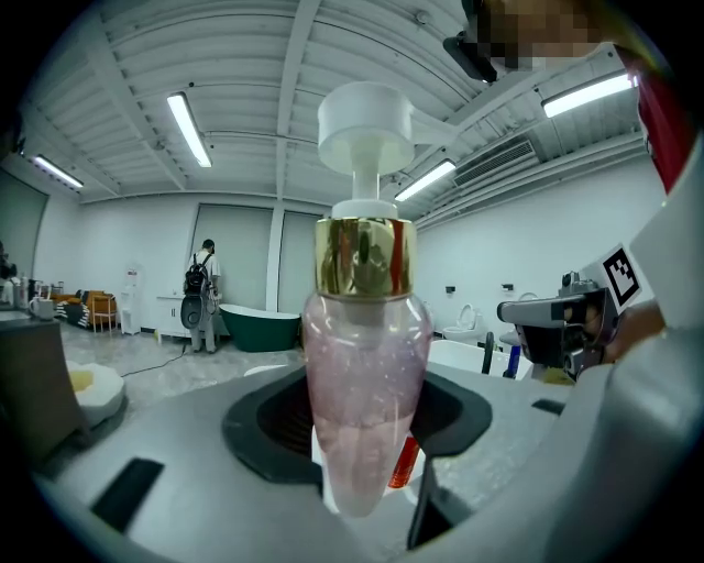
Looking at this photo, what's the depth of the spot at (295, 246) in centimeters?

~327 centimeters

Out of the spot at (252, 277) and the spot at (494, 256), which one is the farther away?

the spot at (252, 277)

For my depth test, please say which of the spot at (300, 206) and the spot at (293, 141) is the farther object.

the spot at (300, 206)

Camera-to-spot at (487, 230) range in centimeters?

~250 centimeters

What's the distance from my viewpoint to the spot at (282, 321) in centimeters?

~234 centimeters

